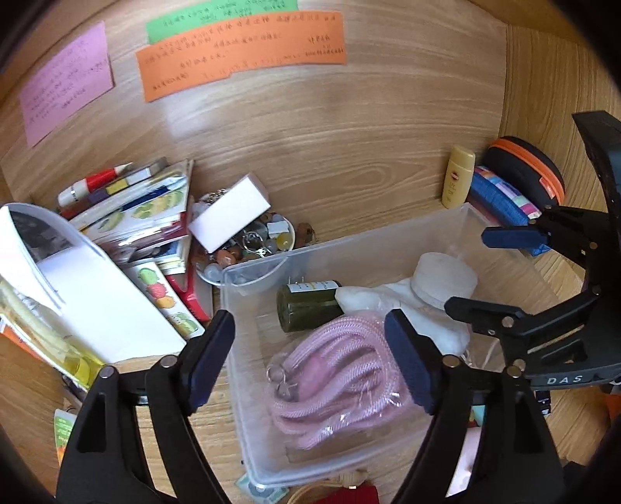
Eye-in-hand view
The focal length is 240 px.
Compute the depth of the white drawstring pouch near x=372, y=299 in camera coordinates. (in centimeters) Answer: Maybe 16.2 centimeters.
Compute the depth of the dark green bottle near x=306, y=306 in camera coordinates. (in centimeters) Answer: Maybe 18.5 centimeters.
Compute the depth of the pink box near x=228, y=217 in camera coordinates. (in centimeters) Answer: Maybe 19.6 centimeters.
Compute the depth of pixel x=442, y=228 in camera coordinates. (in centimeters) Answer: Maybe 22.3 centimeters.
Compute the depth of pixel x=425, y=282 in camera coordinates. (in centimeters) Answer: Maybe 19.7 centimeters.
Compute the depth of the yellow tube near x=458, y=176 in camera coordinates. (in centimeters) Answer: Maybe 29.0 centimeters.
